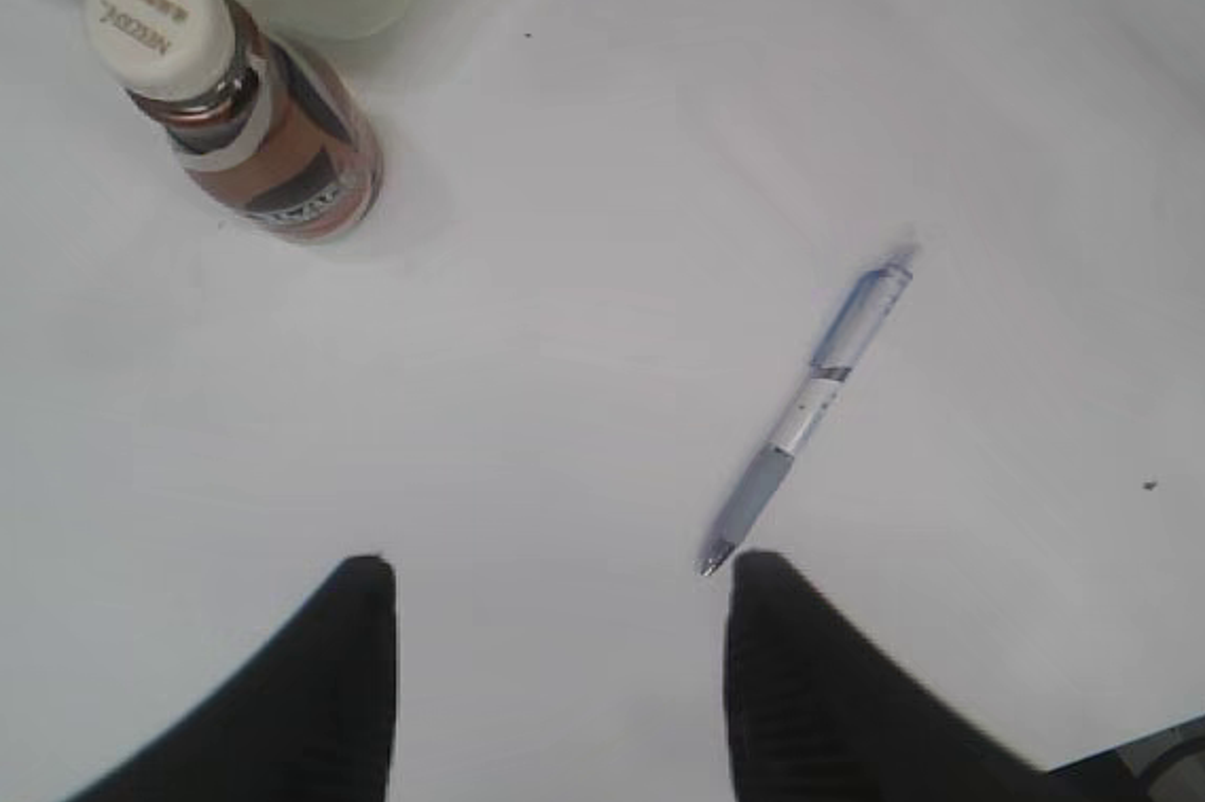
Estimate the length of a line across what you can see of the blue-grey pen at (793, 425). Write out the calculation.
True size: about 14.9 cm
Edge pixels: (701, 573), (906, 247)
Apparent size = sqrt((906 - 701)^2 + (573 - 247)^2) = 385 px
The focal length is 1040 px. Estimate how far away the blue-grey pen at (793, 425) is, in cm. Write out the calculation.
Depth = focal length * true size / apparent size = 1040 * 14.9 / 385 = 40.2 cm
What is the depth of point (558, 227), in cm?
40.8
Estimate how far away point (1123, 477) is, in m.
0.40
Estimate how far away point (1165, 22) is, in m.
0.41
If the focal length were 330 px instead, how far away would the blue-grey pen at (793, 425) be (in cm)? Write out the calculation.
Depth = focal length * true size / apparent size = 330 * 14.9 / 385 = 12.8 cm
